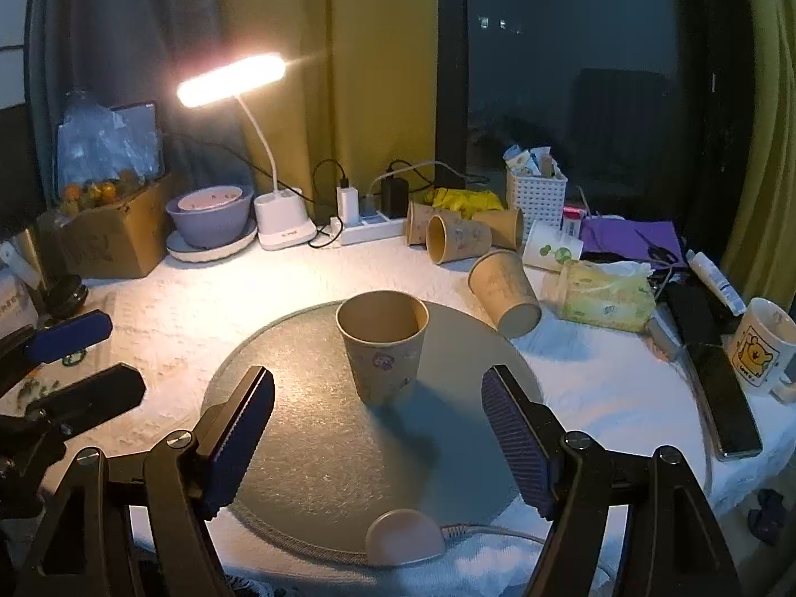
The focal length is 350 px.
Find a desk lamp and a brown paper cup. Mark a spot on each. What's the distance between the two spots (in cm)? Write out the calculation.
Desk lamp: at (284, 224), depth ≈ 60.3 cm
Brown paper cup: at (381, 326), depth ≈ 29.8 cm
Gap across the image ≈ 21.9 cm
Depth gap = 60.3 - 29.8 = 30.5 cm
Distance = √(gap across the image² + depth gap²) = √(21.9² + 30.5²) = 37.5 cm
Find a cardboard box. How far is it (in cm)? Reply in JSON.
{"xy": [117, 240], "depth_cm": 44.0}
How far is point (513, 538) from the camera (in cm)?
17.3
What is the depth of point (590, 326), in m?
0.356
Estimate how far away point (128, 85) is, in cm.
48.6
